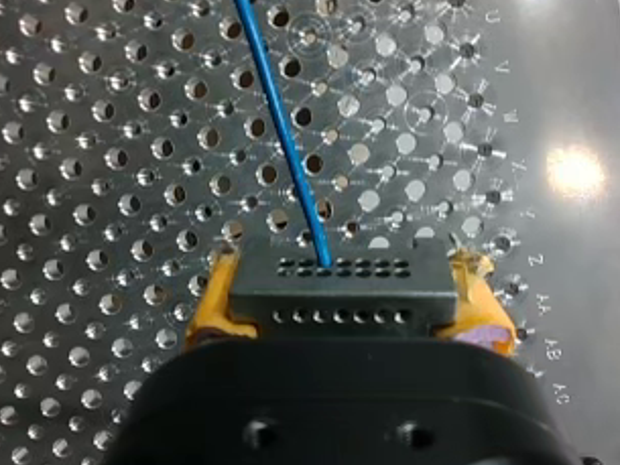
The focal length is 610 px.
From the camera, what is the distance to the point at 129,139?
0.27 m

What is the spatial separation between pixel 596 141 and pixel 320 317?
0.20 metres

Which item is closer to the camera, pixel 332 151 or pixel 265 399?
pixel 265 399

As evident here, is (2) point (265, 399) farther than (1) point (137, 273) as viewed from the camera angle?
No

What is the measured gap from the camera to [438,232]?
10.59 inches

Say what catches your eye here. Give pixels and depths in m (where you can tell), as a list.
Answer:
- black connector (340, 279): 0.114 m
- perforated table (43, 171): 0.275 m
- blue cable (283, 141)

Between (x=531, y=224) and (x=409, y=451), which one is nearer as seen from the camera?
(x=409, y=451)

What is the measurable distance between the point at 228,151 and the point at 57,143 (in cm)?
7.3

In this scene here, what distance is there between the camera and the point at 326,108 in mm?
265

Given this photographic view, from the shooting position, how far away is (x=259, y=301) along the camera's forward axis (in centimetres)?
11.2

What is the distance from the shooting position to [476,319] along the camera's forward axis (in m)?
0.11

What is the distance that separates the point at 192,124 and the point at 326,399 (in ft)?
0.68

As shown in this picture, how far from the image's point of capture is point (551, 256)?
0.869ft

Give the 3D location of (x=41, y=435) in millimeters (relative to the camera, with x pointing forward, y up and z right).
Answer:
(294, -95, -125)

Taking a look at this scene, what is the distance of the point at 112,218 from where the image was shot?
275 mm

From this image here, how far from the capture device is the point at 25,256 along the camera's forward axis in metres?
0.28

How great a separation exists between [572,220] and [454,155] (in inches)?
2.33

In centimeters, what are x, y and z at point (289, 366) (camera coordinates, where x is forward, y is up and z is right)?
(8.3, -1.8, -0.3)
